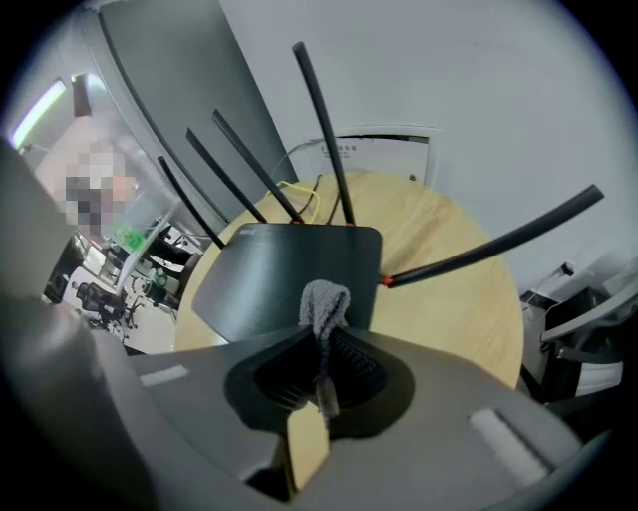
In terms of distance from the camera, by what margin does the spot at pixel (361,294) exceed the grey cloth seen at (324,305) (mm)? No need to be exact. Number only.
30
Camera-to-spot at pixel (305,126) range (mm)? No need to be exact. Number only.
327
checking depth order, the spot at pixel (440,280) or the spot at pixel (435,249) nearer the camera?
spot at pixel (440,280)
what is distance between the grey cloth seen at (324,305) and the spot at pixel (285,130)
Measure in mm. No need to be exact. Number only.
486
